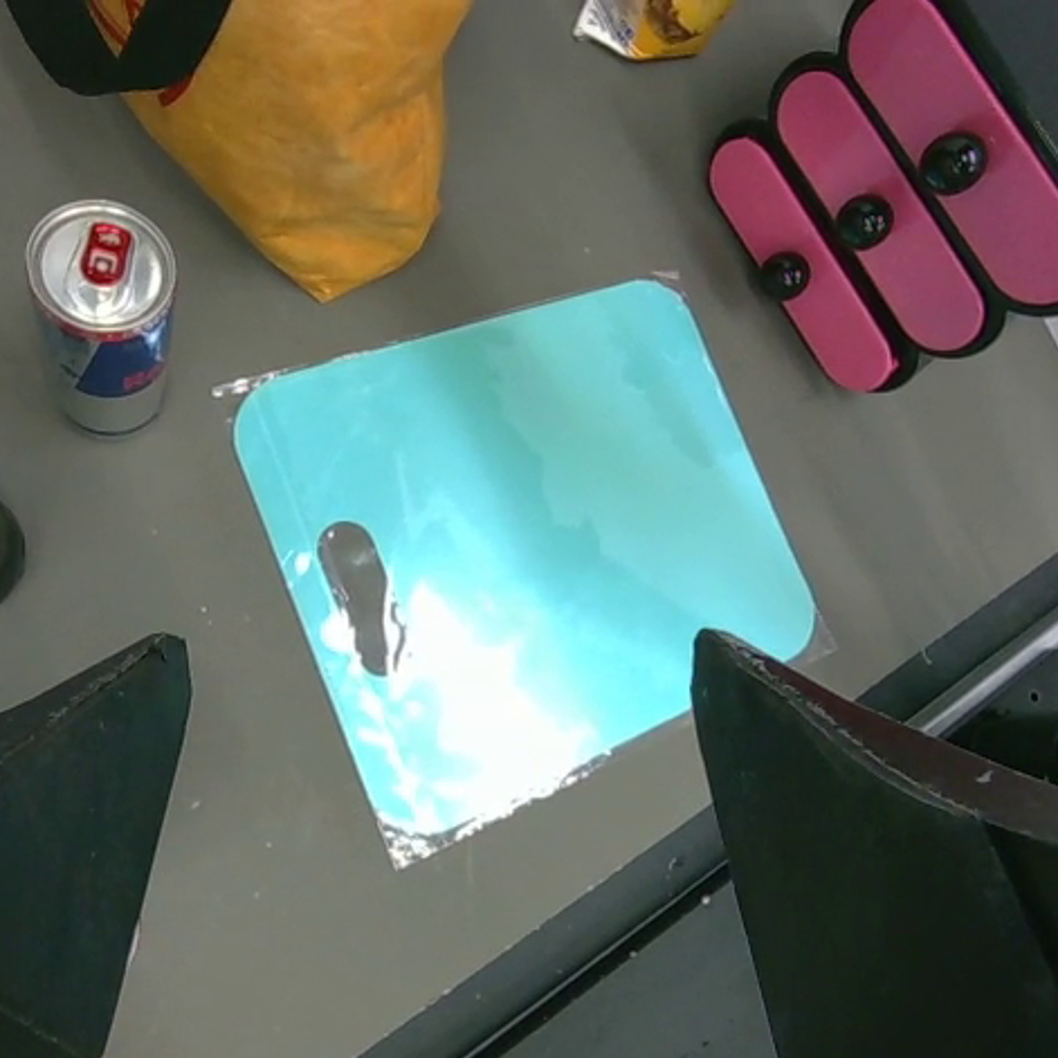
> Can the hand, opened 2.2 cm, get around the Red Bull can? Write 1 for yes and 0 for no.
0
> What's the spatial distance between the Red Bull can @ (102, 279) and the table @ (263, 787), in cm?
The straight-line distance between the Red Bull can and the table is 24.5 cm.
